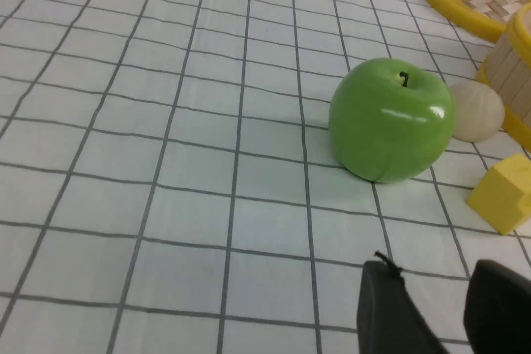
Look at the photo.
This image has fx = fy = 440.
Which is narrower when measured in real life, the green apple or the yellow foam cube at (516, 187)?
=> yellow foam cube
Horizontally in the photo, is the path from the basket at (524, 70) to the green apple to the right or to the left?
=> left
When the yellow foam cube at (516, 187) is moved to the basket at (524, 70), is the motion up or down in the image?
=> up
Taking the green apple as the starting point, is the yellow foam cube at (516, 187) up or down in the frame?
=> down
Keeping the green apple where it is, which way must the yellow foam cube at (516, 187) be moved to reach it, right or left?
=> left
